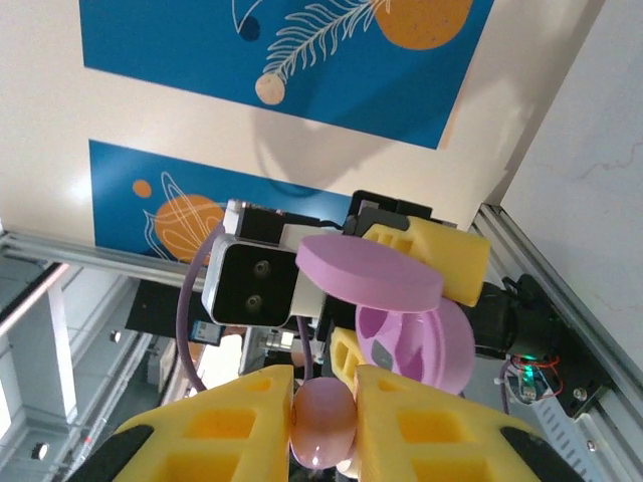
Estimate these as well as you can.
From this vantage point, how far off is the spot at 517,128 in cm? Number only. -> 68.0
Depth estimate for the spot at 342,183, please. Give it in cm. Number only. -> 73.9
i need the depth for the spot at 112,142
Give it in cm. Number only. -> 70.5
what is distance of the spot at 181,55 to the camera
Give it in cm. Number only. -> 63.1
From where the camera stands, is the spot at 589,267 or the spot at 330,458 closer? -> spot at 330,458
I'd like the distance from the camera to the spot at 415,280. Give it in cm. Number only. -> 11.1
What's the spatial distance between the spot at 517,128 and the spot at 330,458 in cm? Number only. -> 73.0
